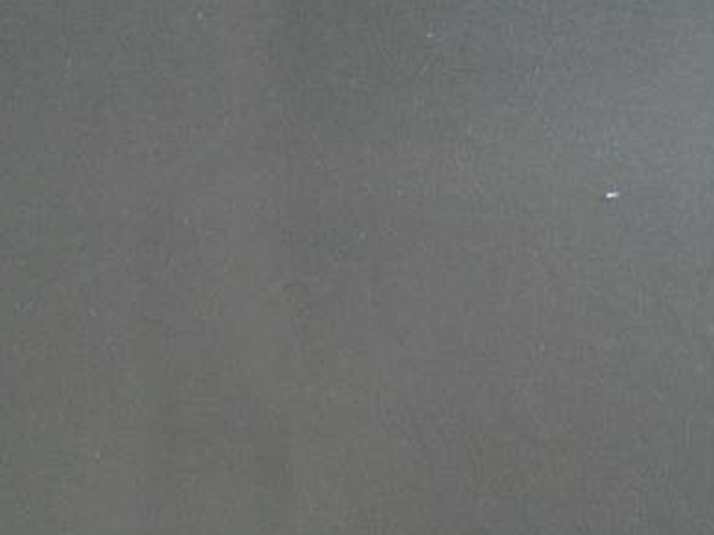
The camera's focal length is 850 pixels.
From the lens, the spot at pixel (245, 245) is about two hundred fifteen millimetres away.
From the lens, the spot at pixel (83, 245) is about two hundred twenty-four millimetres away.
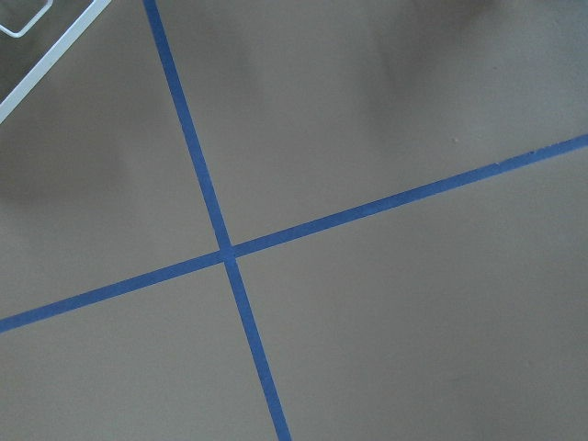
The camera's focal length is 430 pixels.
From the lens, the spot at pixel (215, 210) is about three hundred fifty millimetres away.
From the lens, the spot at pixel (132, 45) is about three hundred fifty-three millimetres away.
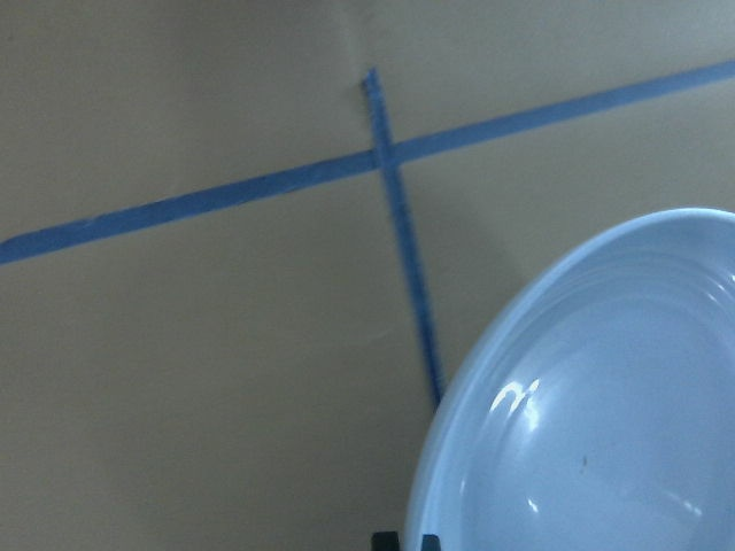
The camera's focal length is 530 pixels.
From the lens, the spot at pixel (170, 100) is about two hundred thirty-two millimetres away.
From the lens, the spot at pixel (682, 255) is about two hundred ten millimetres away.
